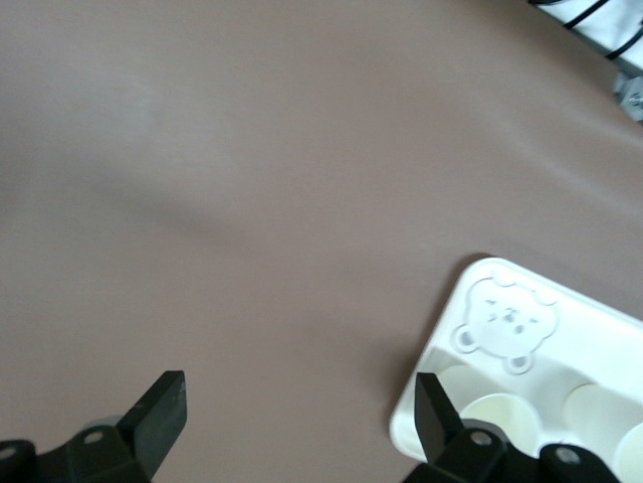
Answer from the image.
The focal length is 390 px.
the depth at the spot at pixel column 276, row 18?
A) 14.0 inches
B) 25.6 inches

A

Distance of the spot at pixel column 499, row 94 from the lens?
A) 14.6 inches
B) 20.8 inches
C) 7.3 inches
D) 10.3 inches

A

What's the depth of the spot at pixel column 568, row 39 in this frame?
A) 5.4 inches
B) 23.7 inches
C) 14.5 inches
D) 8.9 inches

C

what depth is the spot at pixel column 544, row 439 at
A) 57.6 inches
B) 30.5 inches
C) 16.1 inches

C

